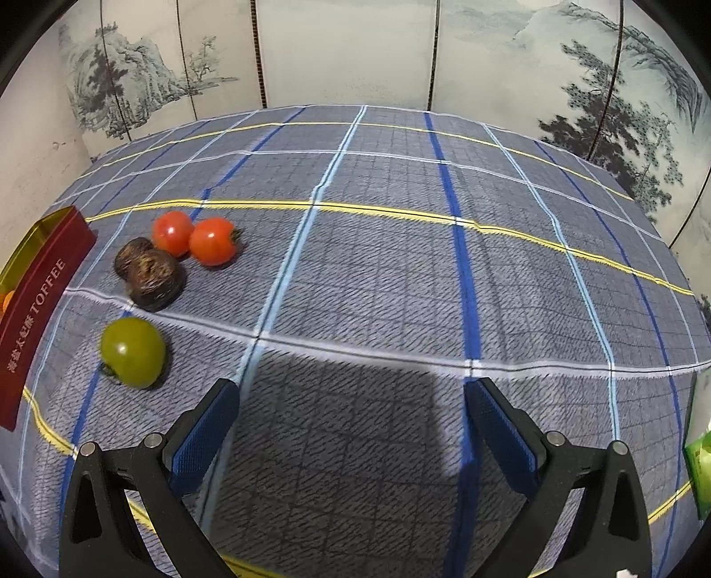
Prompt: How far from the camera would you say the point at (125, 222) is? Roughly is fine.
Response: 20 centimetres

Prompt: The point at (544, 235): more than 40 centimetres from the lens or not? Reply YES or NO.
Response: NO

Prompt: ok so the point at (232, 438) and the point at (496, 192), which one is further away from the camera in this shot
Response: The point at (496, 192)

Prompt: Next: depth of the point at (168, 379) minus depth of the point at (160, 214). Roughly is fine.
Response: -9 centimetres

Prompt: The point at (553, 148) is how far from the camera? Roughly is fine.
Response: 34 centimetres

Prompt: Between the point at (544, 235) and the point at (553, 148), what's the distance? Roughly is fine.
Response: 36 centimetres

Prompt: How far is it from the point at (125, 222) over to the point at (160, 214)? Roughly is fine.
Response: 6 centimetres

